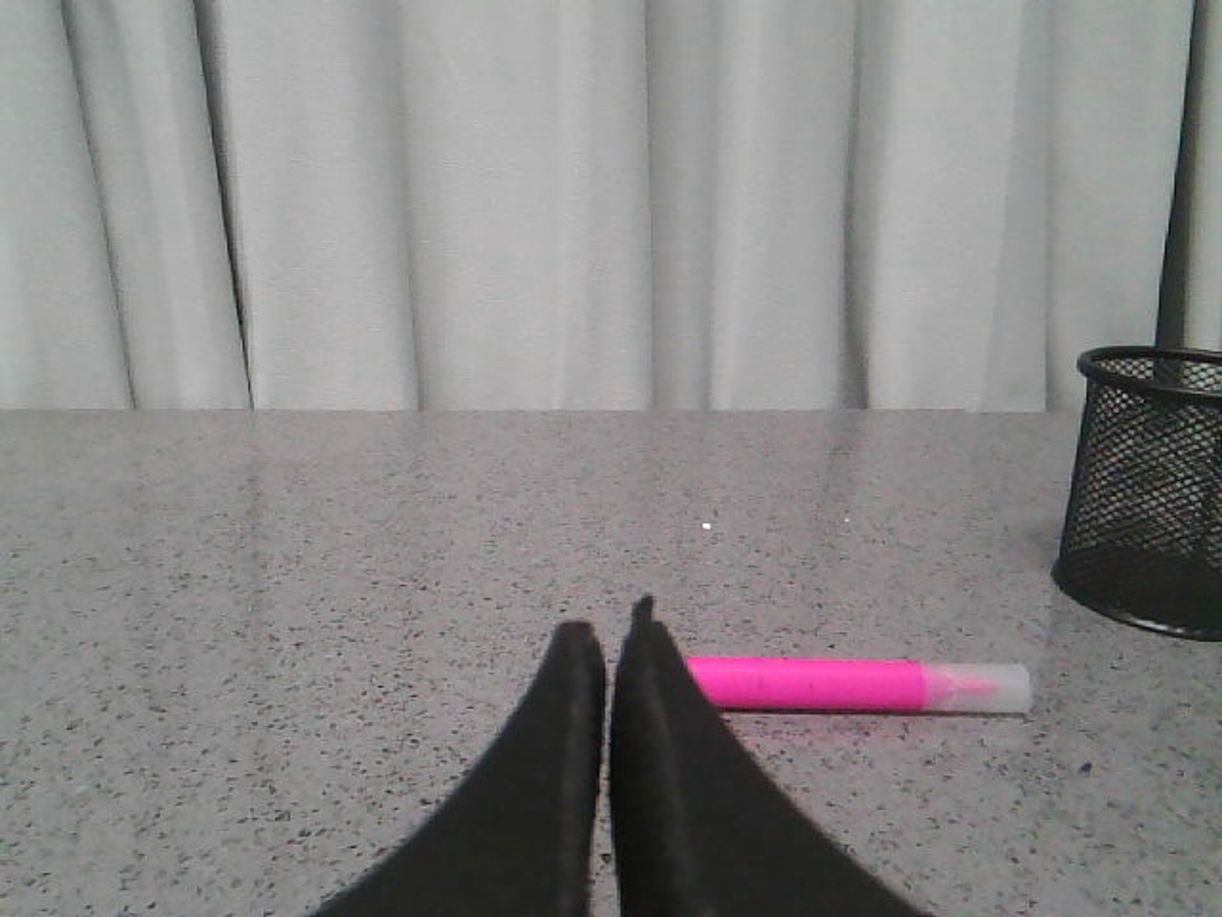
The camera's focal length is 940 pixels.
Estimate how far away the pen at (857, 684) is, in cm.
30.2
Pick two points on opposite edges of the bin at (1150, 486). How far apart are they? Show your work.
True span ~ 12.1 cm
Edges: (1137, 346), (1137, 625)
Span in pixels = 625 - 346 = 279 px
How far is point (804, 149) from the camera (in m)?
0.605
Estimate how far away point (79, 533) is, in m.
0.430
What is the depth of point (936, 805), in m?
0.267
